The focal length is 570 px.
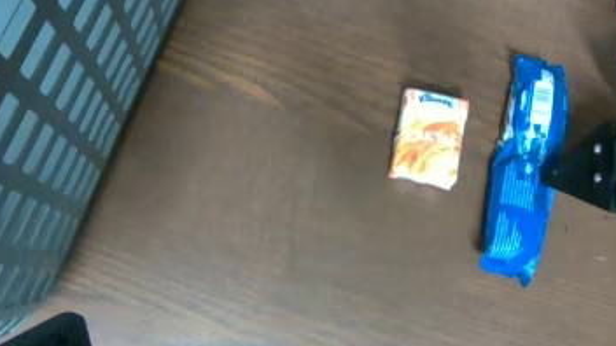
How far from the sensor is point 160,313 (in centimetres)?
44.0

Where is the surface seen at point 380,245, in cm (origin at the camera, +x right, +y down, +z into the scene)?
(5.9, 5.8, 45.5)

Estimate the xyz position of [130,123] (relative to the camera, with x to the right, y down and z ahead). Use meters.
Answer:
(-0.142, -0.041, 0.471)

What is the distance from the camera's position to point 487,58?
19.36 inches

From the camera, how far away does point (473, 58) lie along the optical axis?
0.491 meters

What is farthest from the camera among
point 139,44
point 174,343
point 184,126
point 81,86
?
point 184,126

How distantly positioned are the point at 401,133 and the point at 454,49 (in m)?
0.106

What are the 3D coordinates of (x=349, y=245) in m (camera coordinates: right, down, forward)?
(0.034, 0.057, 0.455)

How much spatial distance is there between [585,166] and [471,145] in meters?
0.101

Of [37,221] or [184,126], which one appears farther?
[184,126]

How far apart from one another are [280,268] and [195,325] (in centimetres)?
7.6

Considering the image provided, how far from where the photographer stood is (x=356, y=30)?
494mm

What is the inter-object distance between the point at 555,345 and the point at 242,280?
9.93 inches

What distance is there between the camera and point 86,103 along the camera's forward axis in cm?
34.1

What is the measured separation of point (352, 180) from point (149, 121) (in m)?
0.171

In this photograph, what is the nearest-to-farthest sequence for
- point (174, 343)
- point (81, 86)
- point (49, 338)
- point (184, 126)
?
point (49, 338) < point (81, 86) < point (174, 343) < point (184, 126)

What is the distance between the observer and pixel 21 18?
0.234 meters

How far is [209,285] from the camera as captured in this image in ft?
1.461

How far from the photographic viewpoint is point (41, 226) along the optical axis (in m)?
0.351

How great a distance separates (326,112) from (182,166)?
0.408 ft

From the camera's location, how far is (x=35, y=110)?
27.8 centimetres

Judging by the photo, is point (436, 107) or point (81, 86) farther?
point (436, 107)

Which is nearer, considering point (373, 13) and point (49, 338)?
point (49, 338)
